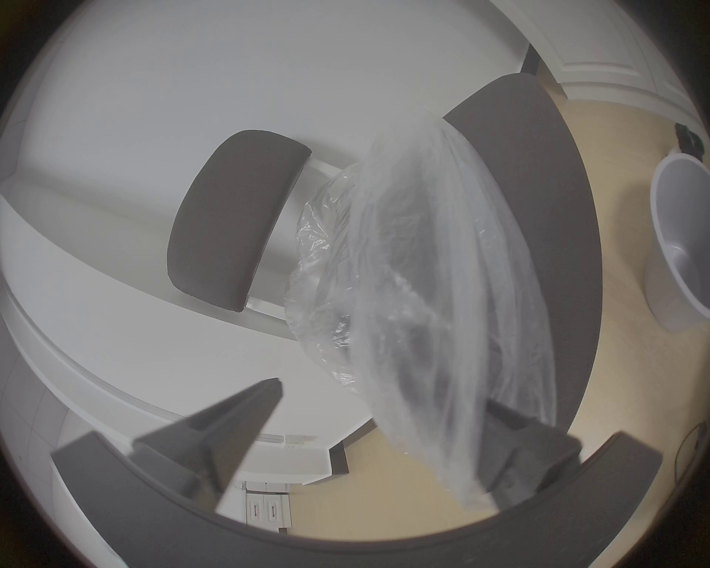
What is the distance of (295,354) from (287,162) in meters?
0.411

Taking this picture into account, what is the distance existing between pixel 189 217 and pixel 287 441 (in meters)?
0.862

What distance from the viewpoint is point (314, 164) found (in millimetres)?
390

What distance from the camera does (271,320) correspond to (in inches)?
14.53

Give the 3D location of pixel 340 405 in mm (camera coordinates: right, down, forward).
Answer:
(-43, 391, 551)

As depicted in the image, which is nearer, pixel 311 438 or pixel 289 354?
pixel 289 354

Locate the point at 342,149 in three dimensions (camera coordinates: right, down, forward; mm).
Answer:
(-32, -367, 455)

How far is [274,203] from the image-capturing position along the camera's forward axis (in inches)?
13.63

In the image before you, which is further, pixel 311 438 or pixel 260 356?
pixel 311 438

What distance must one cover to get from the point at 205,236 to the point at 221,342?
0.215 metres

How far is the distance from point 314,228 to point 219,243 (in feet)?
0.648

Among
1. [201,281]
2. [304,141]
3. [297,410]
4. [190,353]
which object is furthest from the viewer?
[297,410]

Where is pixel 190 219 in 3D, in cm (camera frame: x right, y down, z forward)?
(-31.1, -12.3, 28.5)

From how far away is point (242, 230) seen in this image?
31.9cm

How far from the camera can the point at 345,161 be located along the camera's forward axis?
47.3 centimetres

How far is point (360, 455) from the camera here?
723 millimetres

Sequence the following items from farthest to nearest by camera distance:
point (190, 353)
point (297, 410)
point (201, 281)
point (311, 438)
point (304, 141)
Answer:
point (311, 438) → point (297, 410) → point (304, 141) → point (190, 353) → point (201, 281)

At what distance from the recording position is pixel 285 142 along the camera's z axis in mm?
341

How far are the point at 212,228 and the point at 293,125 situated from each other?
0.344 meters

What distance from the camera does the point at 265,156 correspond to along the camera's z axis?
328mm

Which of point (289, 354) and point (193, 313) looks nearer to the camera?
point (193, 313)

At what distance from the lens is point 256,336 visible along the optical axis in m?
0.349
